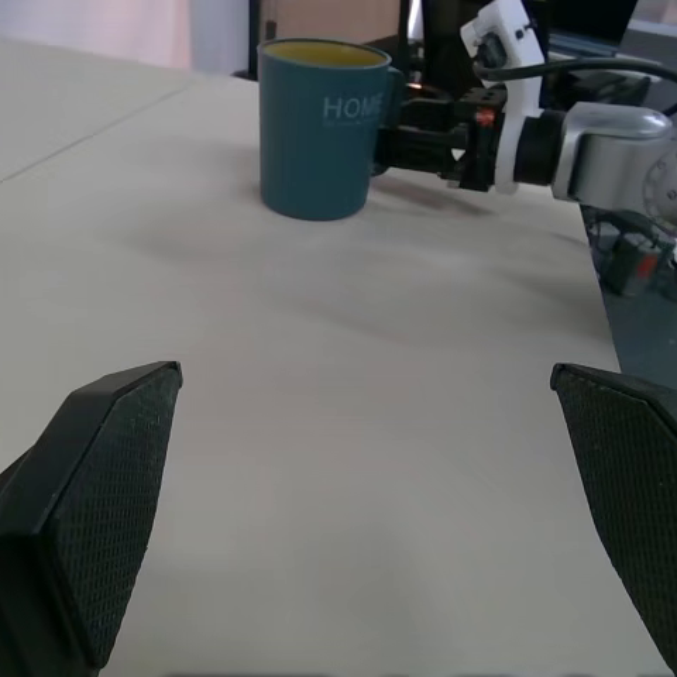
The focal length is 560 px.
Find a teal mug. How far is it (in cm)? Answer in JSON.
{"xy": [322, 127], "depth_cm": 32.2}
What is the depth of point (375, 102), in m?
0.328
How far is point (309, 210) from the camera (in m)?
0.356
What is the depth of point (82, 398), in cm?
7.6
